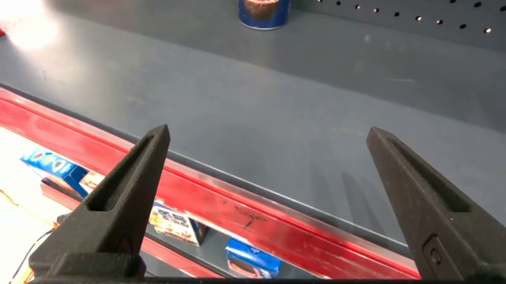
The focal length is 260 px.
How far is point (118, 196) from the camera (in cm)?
8.3
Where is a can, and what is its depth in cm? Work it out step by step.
Position in the image: (262, 13)
Opposite edges: (239, 14), (287, 14)
Size in the image = 287 - 239 = 48 px
Real size ~ 6.1 cm
Depth = focal length * real size / size in the image = 260 * 6.1 / 48 = 33.0 cm
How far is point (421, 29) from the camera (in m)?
0.332
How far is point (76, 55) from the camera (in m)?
0.278
